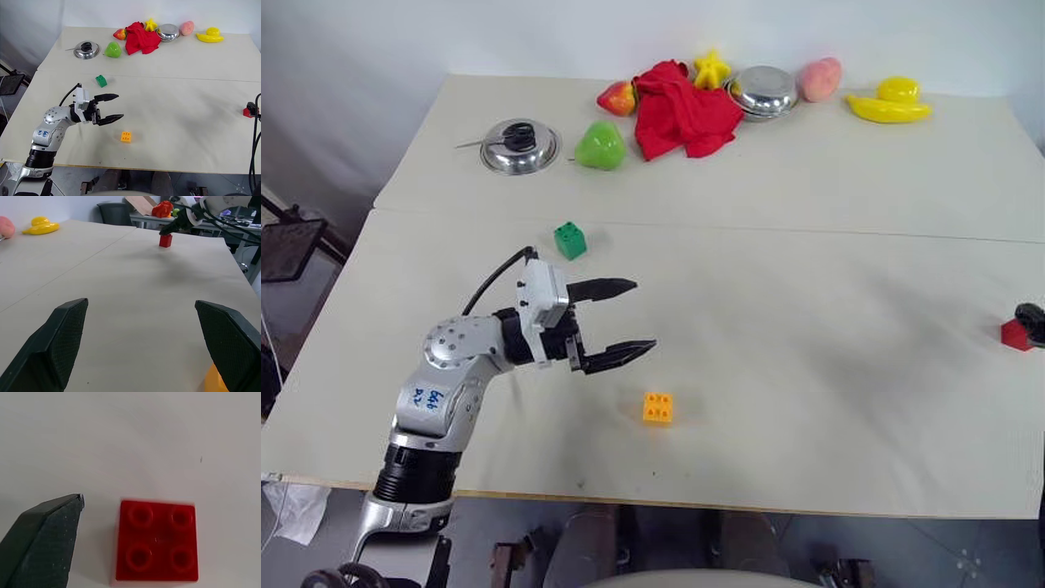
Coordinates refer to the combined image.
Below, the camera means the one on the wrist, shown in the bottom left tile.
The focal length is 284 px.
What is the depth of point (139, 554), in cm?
10.9
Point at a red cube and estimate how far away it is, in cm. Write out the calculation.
Position in the image: (156, 541)
Opposite edges: (156, 581), (158, 501)
Size in the image = sqrt((158 - 156)^2 + (581 - 501)^2) = 80 px
Actual size ≈ 3.1 cm
Depth = focal length * actual size / size in the image = 284 * 3.1 / 80 = 11.0 cm
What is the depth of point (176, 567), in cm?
10.8
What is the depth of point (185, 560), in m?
0.112
